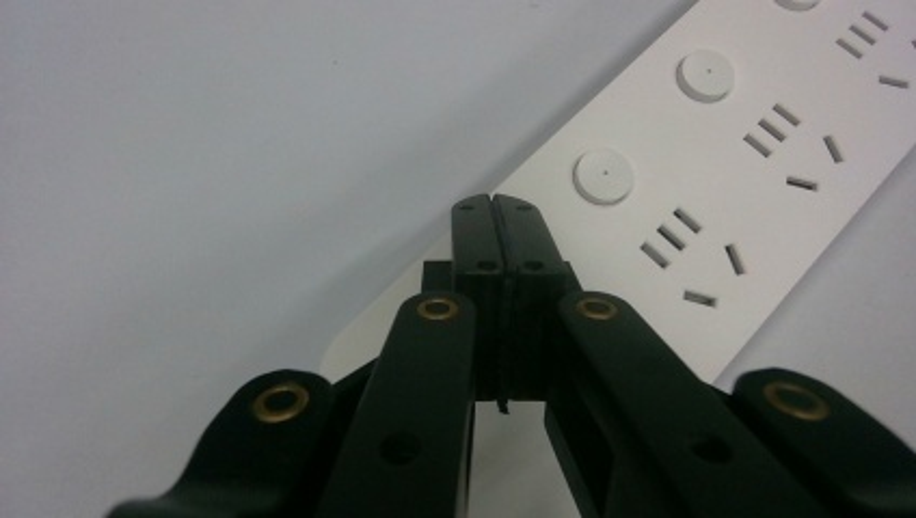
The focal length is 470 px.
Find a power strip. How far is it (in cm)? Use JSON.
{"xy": [698, 184], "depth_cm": 12.1}
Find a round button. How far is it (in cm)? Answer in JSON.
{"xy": [705, 70], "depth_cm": 12.8}
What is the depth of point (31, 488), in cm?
12.7
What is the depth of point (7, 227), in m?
0.149
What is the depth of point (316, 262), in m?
0.144
